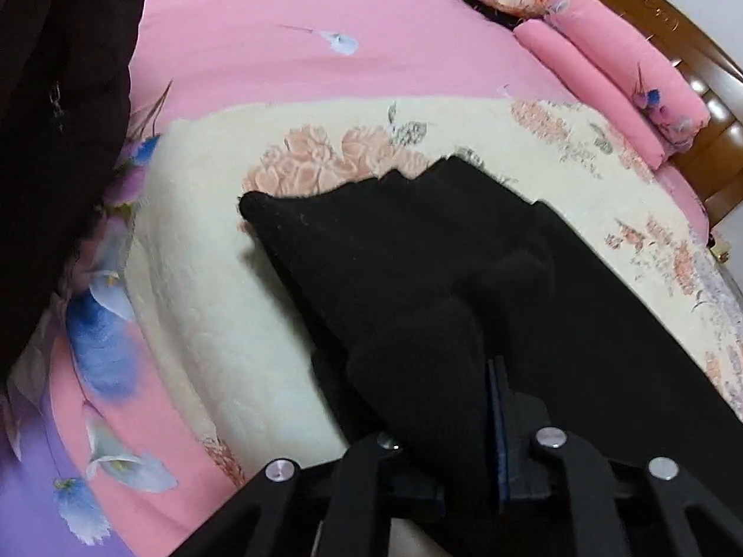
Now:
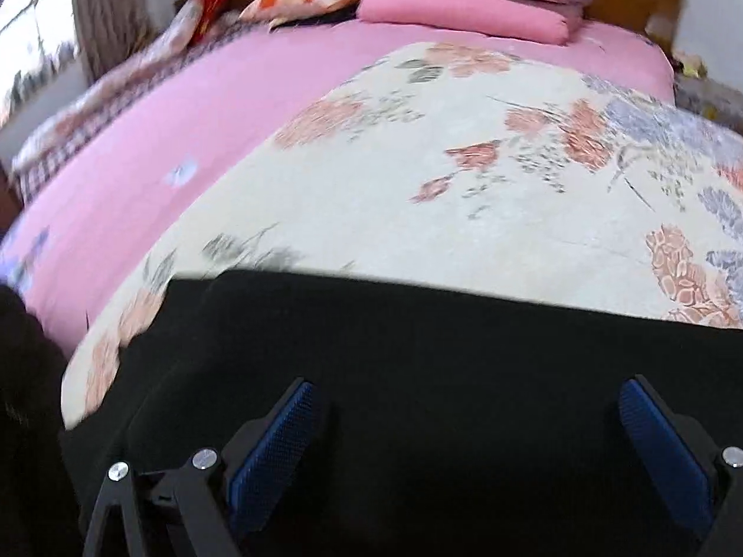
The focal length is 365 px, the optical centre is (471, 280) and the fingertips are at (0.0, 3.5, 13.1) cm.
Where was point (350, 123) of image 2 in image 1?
[561, 144]
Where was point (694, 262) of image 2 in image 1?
[720, 381]
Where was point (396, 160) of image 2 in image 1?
[587, 201]
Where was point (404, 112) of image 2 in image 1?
[591, 166]
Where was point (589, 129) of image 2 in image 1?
[685, 264]
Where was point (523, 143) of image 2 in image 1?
[656, 248]
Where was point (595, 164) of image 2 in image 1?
[686, 290]
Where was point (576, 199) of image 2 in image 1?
[677, 306]
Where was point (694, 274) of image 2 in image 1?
[719, 388]
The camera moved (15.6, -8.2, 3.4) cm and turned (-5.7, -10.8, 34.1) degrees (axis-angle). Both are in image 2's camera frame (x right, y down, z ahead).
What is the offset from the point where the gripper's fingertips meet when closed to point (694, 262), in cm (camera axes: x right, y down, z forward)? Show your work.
Same point in image 1: (720, 381)
Lens distortion: too large to triangulate
Depth by eye ~ 20.2 cm
Right of the camera ~ 14.2 cm
Down from the camera ~ -1.2 cm
From the fingertips = (right, down, depth) - fingertips = (14.2, -1.2, 20.2) - (0.0, 3.5, 13.1) = (14.2, -4.7, 7.1) cm
Is that point where the fingertips would close? no
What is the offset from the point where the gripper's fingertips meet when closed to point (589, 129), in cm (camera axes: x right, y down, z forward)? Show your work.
Same point in image 1: (685, 264)
Lens distortion: too large to triangulate
Depth by eye ~ 29.8 cm
Right of the camera ~ 10.7 cm
Down from the camera ~ -13.6 cm
From the fingertips = (right, down, depth) - fingertips = (10.7, -13.6, 29.8) - (0.0, 3.5, 13.1) = (10.7, -17.1, 16.7) cm
Is that point where the fingertips would close? no
